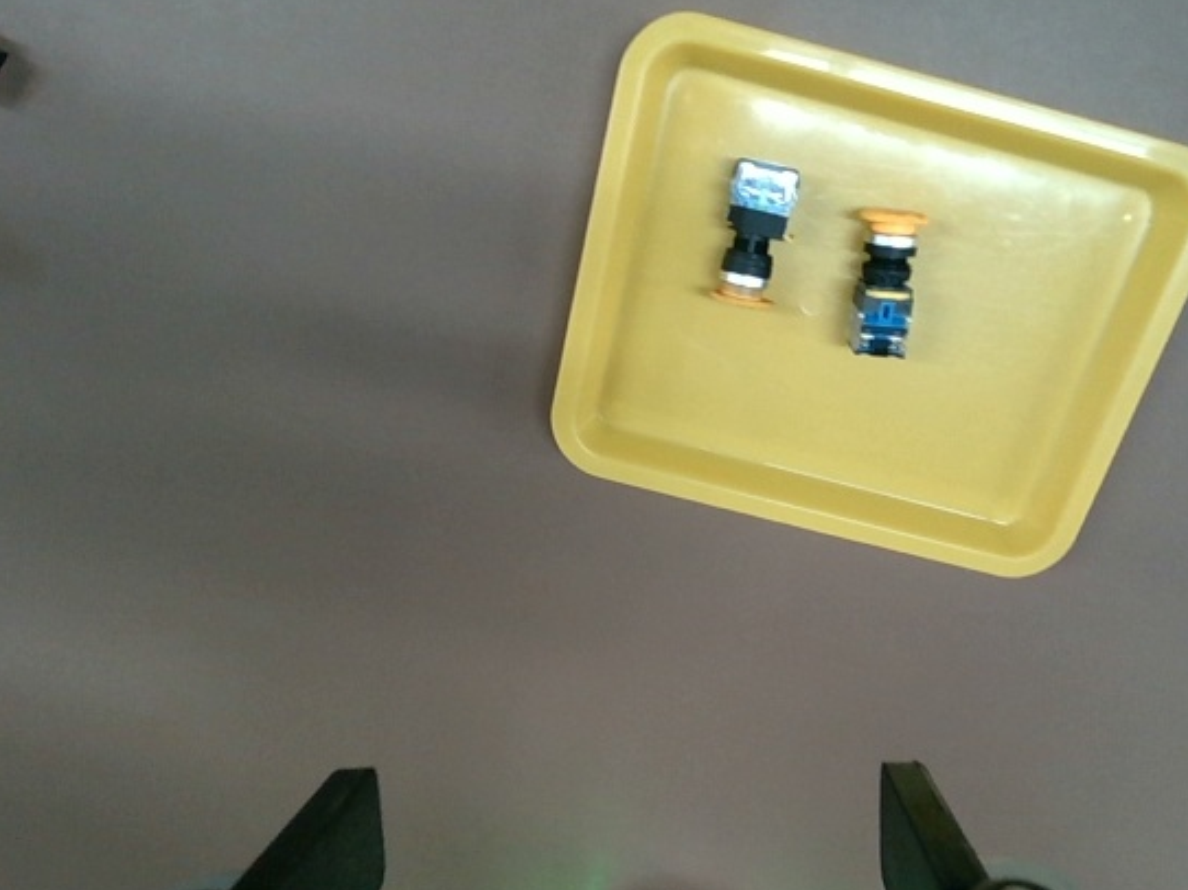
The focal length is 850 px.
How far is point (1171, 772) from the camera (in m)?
0.607
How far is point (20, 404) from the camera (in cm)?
56.1
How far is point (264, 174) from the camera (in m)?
0.499
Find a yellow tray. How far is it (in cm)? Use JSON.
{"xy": [638, 408], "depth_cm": 53.7}
